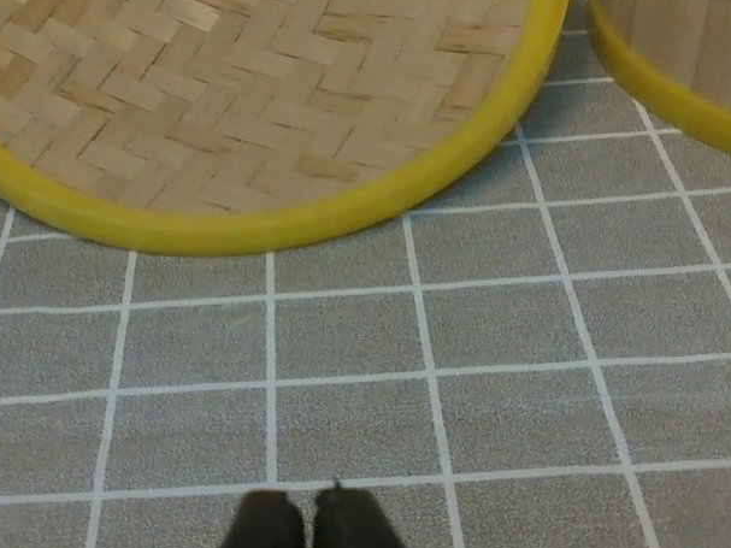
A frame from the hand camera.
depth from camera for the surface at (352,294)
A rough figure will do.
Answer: 35 centimeters
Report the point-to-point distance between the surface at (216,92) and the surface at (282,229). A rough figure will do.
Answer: 9 centimeters
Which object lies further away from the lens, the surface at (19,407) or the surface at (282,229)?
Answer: The surface at (282,229)
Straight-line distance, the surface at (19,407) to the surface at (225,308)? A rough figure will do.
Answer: 7 centimeters
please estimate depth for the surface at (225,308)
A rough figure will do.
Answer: 35 centimeters
